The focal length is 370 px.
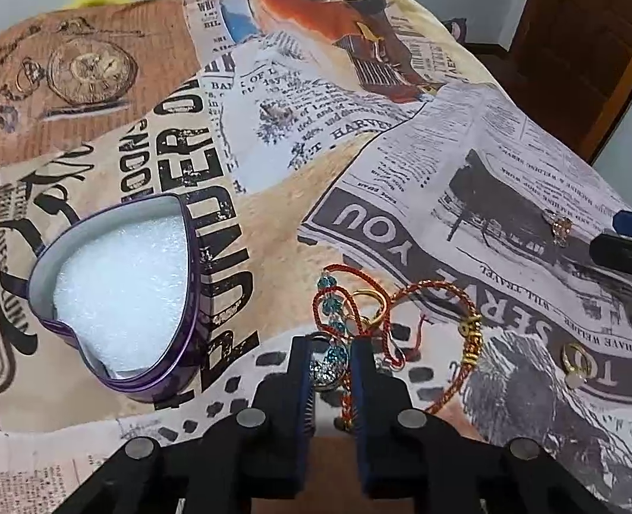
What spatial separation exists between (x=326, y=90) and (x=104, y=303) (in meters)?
0.218

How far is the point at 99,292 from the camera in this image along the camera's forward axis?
0.531 feet

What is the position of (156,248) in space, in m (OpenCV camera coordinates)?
(-0.083, -0.004, 0.177)

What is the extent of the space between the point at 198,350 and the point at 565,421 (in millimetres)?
166

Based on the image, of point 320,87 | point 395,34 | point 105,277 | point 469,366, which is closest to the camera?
point 469,366

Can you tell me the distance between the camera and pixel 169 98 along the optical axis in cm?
26.7

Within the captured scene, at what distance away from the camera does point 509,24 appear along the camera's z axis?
5.177 feet

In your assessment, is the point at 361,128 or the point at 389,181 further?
the point at 361,128

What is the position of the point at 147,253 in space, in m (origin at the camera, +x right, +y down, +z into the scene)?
(-0.087, -0.002, 0.175)

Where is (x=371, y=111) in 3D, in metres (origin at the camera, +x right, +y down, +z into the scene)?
(0.038, -0.102, 0.241)

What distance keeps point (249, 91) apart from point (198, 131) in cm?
7.2

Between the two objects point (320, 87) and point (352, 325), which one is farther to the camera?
point (320, 87)

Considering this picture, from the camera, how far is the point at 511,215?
0.700 feet

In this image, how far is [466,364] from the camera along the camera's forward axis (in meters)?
0.136

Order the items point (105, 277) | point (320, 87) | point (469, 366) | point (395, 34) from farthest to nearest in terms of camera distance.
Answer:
point (395, 34), point (320, 87), point (105, 277), point (469, 366)

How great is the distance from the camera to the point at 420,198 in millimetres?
195

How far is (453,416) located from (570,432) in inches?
2.12

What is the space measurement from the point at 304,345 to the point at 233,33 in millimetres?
559

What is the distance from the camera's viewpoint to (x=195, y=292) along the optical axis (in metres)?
0.159

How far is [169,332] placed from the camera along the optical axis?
0.151 meters

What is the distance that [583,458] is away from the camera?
0.099m

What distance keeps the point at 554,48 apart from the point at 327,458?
2.099m

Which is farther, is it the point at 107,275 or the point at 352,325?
the point at 107,275
